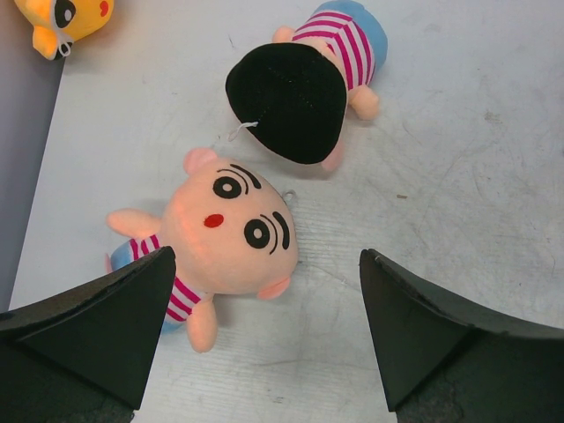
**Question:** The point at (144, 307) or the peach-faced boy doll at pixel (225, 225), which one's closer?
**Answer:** Going with the point at (144, 307).

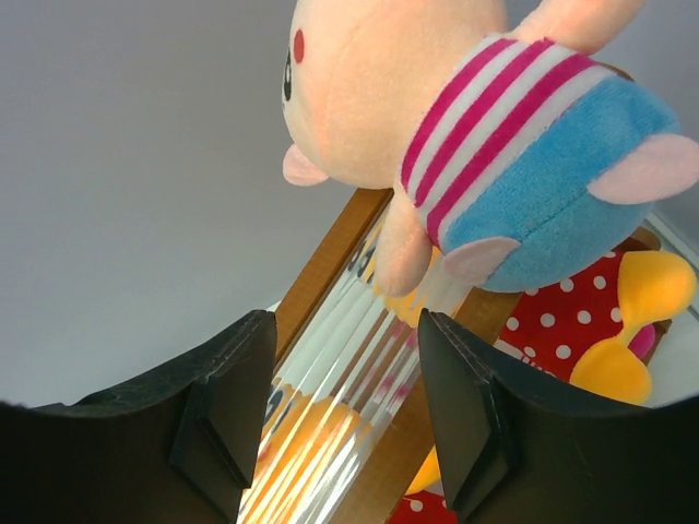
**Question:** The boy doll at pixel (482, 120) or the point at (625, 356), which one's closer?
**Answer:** Going with the boy doll at pixel (482, 120).

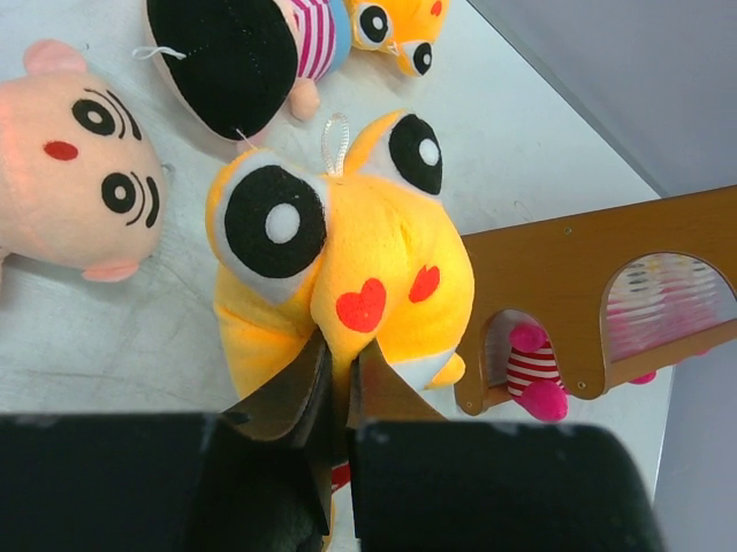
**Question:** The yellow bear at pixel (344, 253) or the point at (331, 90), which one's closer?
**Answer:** Going with the yellow bear at pixel (344, 253).

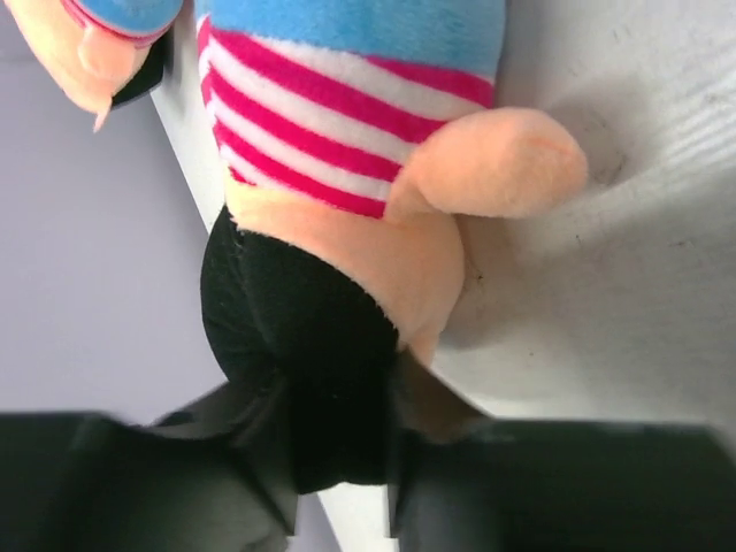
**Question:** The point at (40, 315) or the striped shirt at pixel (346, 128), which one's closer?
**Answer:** Going with the striped shirt at pixel (346, 128).

